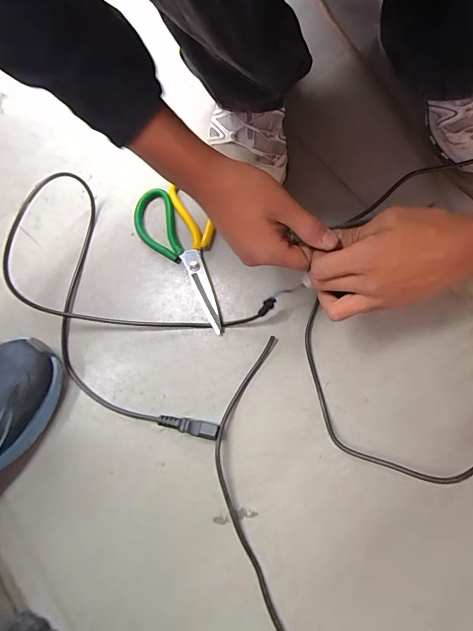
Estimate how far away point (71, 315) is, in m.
0.396
